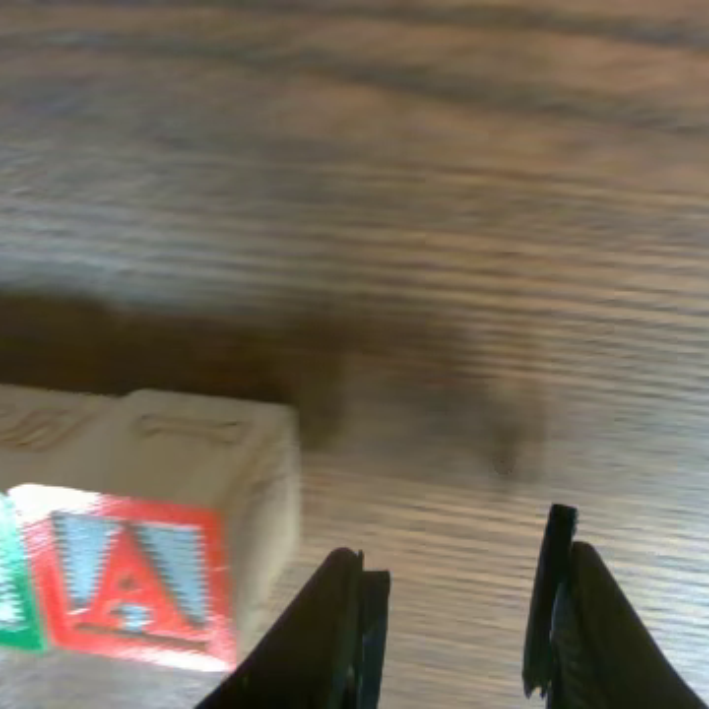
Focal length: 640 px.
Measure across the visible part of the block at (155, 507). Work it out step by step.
True size ≈ 4.2 cm
Opposite edges: (137, 658), (169, 392)
Apparent size = √((169 − 137)² + (658 − 392)²) = 268 px
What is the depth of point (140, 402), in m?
0.11
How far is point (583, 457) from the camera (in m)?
0.11
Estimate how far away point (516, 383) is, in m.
0.10
